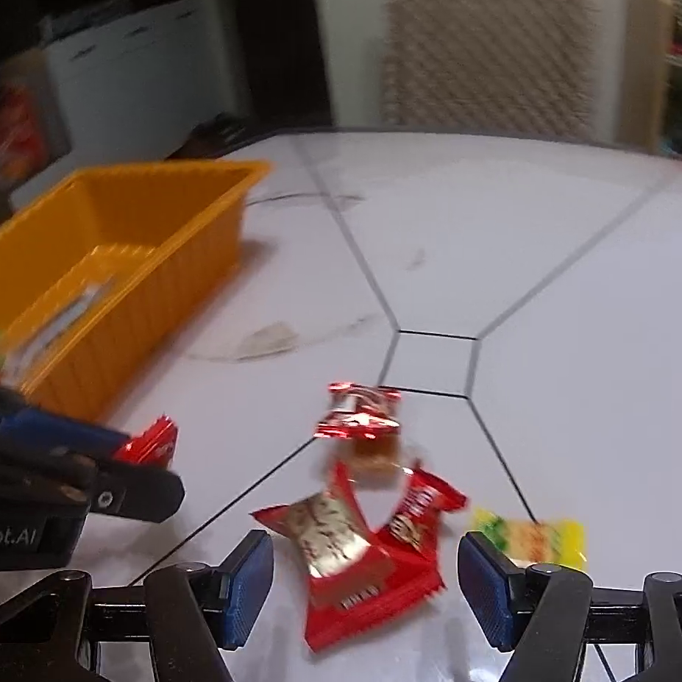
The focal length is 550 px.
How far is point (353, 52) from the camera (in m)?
1.182
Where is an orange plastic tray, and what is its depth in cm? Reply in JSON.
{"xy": [44, 255], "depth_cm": 37.9}
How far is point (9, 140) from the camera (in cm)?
169.1
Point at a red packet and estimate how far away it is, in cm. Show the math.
Location: (359, 588)
Endpoints: (307, 497), (382, 622)
Apparent size = √((382 - 307)² + (622 - 497)²) = 146 px
Real size ≈ 5.2 cm
Distance from the camera = focal length × real size / apparent size = 550 × 5.2 / 146 = 19.6 cm
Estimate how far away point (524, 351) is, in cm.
28.5
